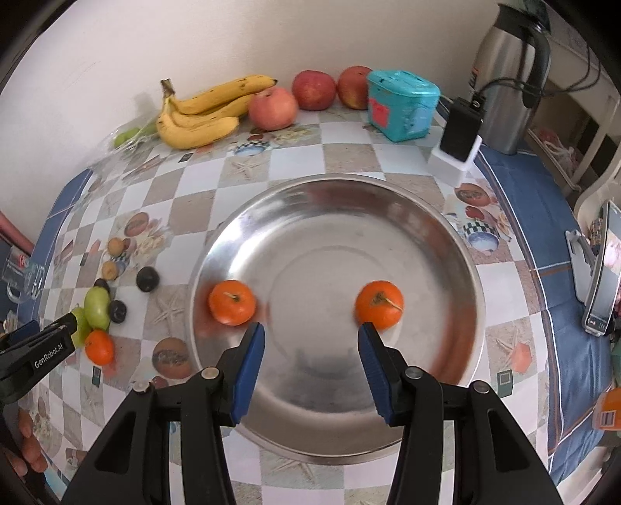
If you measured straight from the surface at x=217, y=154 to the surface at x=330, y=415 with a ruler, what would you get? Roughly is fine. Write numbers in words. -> Fourteen inches.
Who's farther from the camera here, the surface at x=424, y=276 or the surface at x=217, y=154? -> The surface at x=217, y=154.
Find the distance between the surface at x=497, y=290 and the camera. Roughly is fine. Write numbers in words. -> Seven inches.
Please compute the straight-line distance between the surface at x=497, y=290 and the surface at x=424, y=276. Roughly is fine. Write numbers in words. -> Three inches.
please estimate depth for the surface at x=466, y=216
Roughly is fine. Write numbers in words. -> Eight inches.
